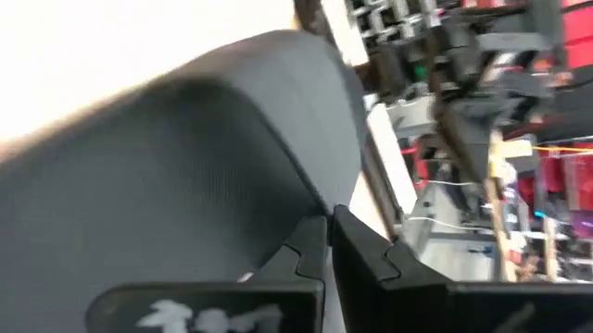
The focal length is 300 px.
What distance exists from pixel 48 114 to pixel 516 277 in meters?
3.056

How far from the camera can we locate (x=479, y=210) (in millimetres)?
2811

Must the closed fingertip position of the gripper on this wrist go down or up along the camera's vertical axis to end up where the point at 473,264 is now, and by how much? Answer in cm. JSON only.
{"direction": "down", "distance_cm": 130.1}

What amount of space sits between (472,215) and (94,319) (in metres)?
3.349

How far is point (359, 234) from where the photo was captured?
0.080m

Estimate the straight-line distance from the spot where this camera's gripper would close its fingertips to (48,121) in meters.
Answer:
0.271

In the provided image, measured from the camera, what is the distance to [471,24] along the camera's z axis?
1.097 feet

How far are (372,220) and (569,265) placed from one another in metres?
3.816

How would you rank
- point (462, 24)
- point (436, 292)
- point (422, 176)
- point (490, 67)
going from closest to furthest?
point (436, 292) → point (490, 67) → point (462, 24) → point (422, 176)

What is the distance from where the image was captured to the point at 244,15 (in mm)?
428

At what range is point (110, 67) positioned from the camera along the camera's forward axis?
29.3 cm

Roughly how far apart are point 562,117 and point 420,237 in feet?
7.740

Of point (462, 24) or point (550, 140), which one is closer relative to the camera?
point (462, 24)

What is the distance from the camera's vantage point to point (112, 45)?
0.295 m

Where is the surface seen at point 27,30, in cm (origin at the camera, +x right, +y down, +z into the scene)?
(-22.4, -11.5, 24.7)

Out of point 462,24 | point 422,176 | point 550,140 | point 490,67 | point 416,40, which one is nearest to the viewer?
point 490,67

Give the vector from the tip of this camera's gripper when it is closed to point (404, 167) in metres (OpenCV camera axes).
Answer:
(0.266, -0.021, 0.664)

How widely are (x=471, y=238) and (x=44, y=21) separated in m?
3.178

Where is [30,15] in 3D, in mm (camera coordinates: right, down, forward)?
(-223, -129, 250)

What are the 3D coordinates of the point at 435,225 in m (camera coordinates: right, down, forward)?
(1.436, 0.583, 3.092)

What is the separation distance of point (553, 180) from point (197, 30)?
15.042 feet

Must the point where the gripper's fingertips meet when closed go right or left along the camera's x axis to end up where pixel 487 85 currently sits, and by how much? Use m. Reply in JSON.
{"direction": "right", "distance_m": 0.177}

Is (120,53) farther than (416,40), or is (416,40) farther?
(416,40)

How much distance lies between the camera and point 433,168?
253.8cm

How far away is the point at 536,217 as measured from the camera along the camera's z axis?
11.208 ft

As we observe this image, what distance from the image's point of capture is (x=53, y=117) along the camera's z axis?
0.838 ft
